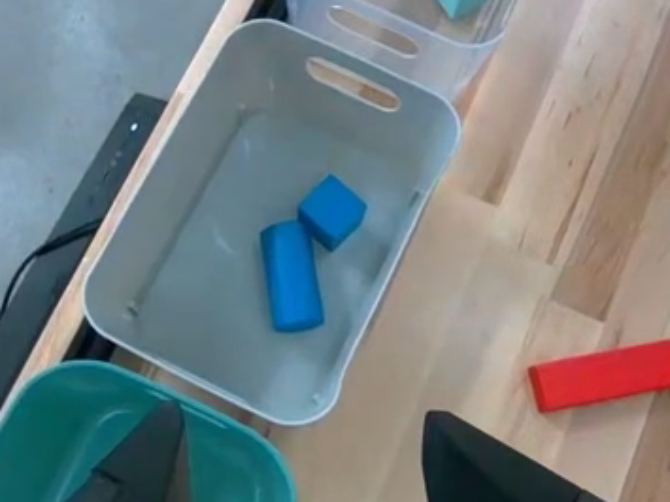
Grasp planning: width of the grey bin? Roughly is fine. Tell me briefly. Looks like 15 cm.
